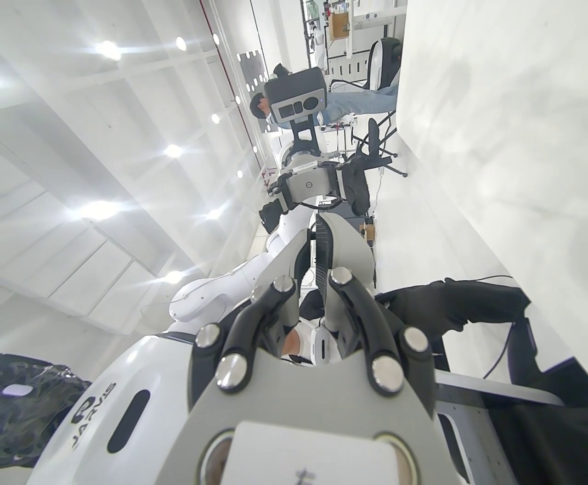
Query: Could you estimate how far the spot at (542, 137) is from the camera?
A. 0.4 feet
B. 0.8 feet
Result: A.
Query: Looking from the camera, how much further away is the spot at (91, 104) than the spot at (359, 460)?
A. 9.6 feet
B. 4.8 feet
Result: A.
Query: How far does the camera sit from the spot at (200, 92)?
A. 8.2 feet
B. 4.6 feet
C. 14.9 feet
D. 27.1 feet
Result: C.
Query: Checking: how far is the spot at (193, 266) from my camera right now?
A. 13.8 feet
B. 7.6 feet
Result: A.
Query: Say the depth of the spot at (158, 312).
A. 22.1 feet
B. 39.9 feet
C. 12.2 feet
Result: C.
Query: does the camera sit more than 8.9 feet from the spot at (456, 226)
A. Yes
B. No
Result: B.
